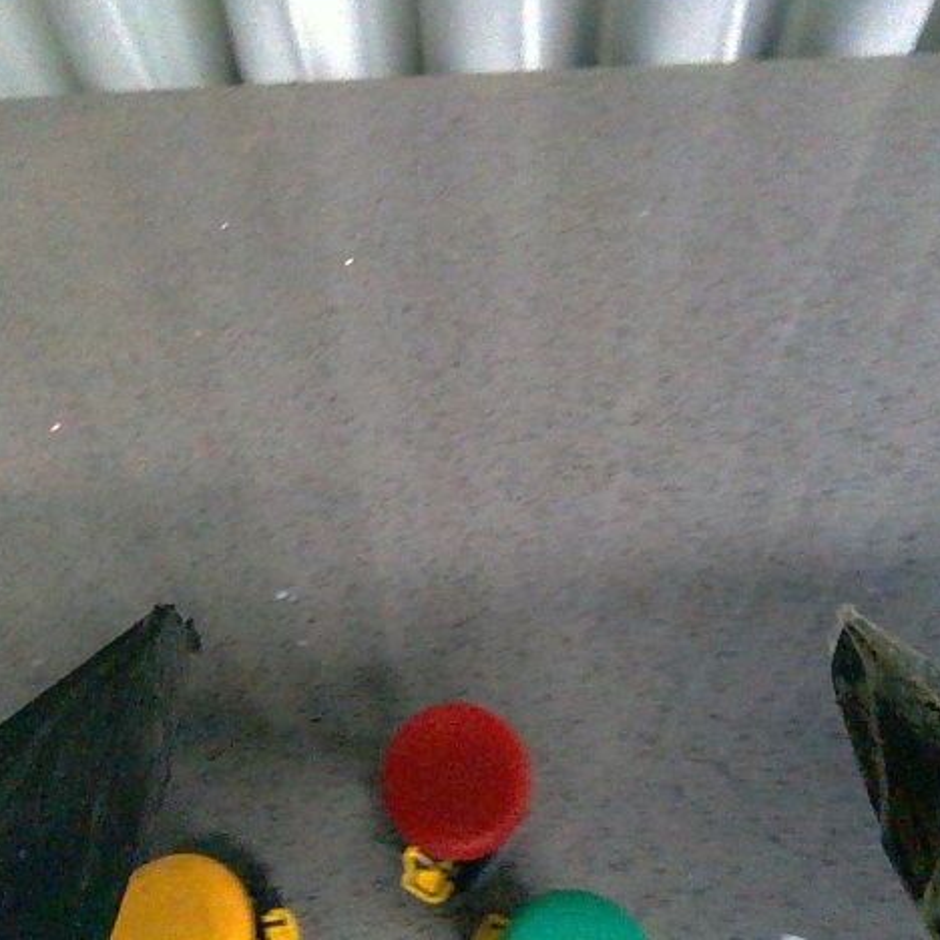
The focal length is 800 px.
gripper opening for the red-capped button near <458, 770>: 36 mm
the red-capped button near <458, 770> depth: 194 mm
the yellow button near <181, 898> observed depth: 183 mm
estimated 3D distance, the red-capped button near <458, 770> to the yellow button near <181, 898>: 70 mm
